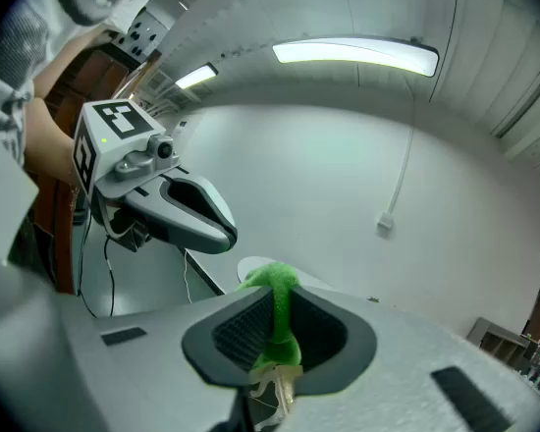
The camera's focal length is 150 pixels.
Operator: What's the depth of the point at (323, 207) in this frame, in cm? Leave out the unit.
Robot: 105.9
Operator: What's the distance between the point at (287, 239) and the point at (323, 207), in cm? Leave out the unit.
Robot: 37.6
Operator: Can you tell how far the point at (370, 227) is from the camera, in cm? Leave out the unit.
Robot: 87.6
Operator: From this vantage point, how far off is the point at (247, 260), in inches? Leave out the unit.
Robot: 32.2
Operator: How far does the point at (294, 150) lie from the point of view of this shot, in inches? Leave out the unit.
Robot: 49.4
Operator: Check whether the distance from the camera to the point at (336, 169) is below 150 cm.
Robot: yep
